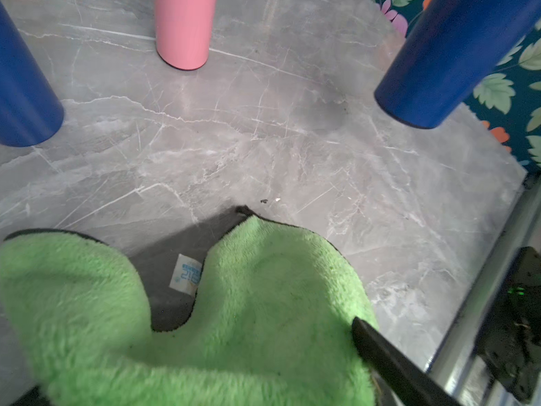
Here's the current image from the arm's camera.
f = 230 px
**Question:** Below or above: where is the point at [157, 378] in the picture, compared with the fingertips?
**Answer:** Below.

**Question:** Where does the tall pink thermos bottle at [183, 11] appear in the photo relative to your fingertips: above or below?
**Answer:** Above.

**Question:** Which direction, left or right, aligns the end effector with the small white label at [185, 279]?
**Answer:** Left.

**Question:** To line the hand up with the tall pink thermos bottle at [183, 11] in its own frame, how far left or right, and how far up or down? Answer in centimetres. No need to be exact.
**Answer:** 6 cm left; 14 cm up.

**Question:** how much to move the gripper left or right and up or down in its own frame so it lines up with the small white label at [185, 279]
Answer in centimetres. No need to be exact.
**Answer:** 5 cm left; 7 cm down.

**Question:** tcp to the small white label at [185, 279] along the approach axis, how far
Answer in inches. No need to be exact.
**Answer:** About 4 in.

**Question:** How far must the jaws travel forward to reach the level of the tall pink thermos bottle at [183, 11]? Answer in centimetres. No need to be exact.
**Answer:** About 23 cm.

